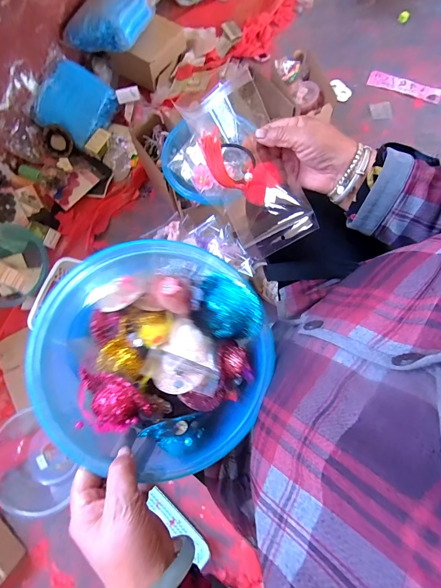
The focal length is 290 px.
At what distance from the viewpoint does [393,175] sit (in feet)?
1.044

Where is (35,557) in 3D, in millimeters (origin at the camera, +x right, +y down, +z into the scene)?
(-454, 647, 704)

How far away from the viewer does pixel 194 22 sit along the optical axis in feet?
4.000

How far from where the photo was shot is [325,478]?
0.550ft

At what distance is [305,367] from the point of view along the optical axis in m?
0.237

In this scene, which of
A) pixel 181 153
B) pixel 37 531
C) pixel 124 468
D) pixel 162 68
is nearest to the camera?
pixel 124 468

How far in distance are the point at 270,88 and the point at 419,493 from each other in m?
0.931

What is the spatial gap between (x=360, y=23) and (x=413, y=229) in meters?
1.233

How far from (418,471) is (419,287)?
0.417 feet

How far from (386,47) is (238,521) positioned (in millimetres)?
1483

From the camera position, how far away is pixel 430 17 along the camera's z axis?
3.698ft

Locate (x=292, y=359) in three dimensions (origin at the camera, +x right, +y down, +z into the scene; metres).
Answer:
(0.063, 0.058, 0.259)

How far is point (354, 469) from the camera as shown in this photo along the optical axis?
158mm

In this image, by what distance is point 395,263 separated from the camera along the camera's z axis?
25.5 cm

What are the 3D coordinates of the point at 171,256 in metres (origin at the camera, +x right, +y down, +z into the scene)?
(-0.048, -0.037, 0.291)

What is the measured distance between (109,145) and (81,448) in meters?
0.950

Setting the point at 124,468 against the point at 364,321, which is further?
the point at 124,468

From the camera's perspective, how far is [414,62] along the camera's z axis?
105.8 cm

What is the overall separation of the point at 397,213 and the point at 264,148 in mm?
170

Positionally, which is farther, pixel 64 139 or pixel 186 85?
pixel 186 85

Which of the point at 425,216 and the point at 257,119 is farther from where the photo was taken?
the point at 257,119

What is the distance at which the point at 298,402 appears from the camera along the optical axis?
0.217 m

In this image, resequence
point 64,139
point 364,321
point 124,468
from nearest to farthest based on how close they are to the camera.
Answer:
point 364,321 → point 124,468 → point 64,139
